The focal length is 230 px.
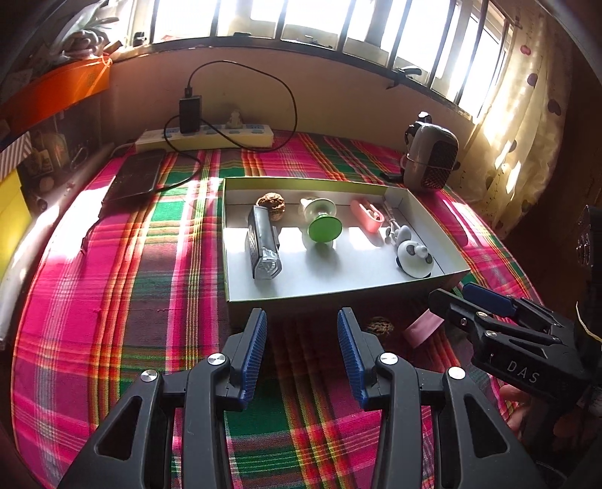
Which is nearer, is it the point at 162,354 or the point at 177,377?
the point at 177,377

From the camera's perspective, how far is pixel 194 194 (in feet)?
0.83

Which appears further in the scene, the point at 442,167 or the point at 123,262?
the point at 442,167

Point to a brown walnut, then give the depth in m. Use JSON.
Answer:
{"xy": [380, 326], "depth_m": 0.152}

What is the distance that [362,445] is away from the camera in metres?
0.11

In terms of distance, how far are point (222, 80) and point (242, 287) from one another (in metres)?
0.45

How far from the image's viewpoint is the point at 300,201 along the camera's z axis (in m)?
0.27

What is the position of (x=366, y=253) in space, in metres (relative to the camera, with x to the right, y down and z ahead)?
(0.068, -0.002, 0.235)

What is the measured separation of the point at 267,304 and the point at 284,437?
87mm

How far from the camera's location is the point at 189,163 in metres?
0.31

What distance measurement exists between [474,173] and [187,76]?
88.6cm

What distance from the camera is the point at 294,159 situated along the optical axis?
37.1 cm

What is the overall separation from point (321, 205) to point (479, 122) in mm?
774

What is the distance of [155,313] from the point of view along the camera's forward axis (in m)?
0.15

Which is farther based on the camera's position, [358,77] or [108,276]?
[358,77]

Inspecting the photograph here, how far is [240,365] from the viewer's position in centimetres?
7.5

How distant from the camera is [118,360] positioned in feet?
0.37

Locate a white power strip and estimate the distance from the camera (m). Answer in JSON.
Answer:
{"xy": [211, 137], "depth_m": 0.341}

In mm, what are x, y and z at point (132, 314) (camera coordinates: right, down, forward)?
(-130, 45, 140)
